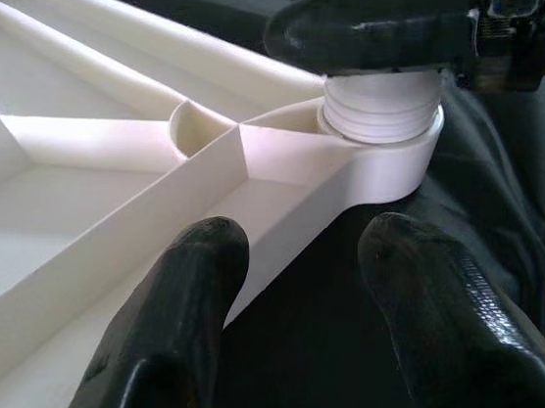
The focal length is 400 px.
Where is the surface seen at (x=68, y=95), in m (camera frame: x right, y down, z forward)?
(-0.115, -0.061, 0.224)

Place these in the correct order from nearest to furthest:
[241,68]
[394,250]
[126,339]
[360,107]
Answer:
[126,339]
[394,250]
[360,107]
[241,68]

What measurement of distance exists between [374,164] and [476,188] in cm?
5.0

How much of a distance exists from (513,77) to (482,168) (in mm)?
72

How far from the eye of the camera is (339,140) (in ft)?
0.487

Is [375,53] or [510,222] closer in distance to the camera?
[375,53]

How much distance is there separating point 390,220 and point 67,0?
0.299m

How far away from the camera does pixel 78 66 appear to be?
9.09 inches

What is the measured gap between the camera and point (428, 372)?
0.217 feet

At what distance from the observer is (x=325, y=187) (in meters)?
0.151

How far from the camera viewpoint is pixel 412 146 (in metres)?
0.150

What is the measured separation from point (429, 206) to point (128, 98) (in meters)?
0.156

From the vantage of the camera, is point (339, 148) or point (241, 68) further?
point (241, 68)

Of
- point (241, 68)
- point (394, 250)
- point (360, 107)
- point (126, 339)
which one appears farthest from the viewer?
point (241, 68)

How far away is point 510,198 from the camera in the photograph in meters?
0.164

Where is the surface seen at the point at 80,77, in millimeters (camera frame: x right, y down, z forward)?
(-112, -74, 233)

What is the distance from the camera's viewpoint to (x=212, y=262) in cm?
7.4

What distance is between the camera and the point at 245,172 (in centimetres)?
15.8

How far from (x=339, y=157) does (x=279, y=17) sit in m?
0.057

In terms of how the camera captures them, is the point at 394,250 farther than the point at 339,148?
No

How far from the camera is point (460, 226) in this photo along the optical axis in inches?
6.31

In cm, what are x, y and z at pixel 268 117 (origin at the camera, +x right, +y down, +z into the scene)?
(-0.2, -3.6, 16.7)

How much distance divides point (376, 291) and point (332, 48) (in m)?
0.062
